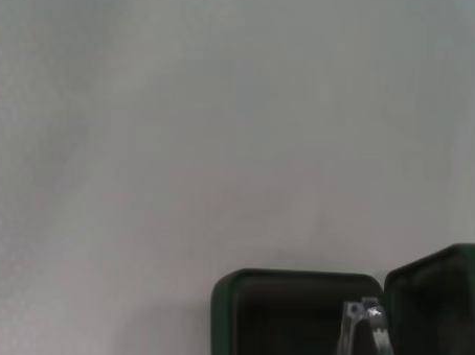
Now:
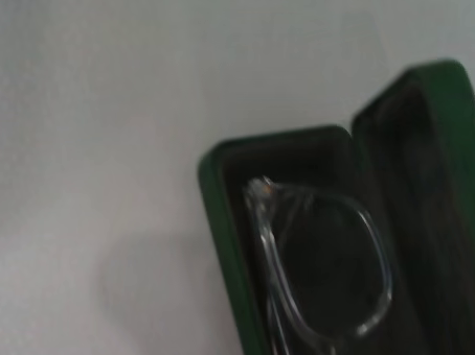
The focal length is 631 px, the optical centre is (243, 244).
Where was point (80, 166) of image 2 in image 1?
[86, 261]
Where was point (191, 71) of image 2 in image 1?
[230, 185]
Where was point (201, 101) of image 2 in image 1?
[233, 217]
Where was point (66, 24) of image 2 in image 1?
[113, 115]
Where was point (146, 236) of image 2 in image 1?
[137, 350]
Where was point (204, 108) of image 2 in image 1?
[234, 225]
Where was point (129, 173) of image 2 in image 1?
[136, 278]
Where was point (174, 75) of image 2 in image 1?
[211, 186]
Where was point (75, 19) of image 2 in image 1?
[124, 111]
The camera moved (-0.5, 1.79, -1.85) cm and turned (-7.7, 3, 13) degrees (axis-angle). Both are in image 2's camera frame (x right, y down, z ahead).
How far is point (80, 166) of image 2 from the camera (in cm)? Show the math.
Match in image 1: (86, 261)
Lens distortion: small
Without the rotation = (86, 261) rotated by (7.7, -3, -13) degrees = (49, 216)
Disparity in y = 216 - 166 = 50 px
Pixels from centre = 216 - 244 = -28 px
Depth = (focal length * move down - pixels from centre * move ahead) / disparity = (631 * 1.79 - (-28) * (-1.85)) / 50 = (1129.49 - 51.8) / 50 = 1077.69 / 50 = 21.6 cm
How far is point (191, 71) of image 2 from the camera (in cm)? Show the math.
Match in image 1: (230, 185)
Lens distortion: small
Without the rotation = (230, 185) rotated by (7.7, -3, -13) degrees = (173, 107)
Disparity in y = 107 - 71 = 36 px
Pixels from centre = 107 - 244 = -137 px
Depth = (focal length * move down - pixels from centre * move ahead) / disparity = (631 * 1.79 - (-137) * (-1.85)) / 36 = (1129.49 - 253.45) / 36 = 876.04 / 36 = 24.3 cm
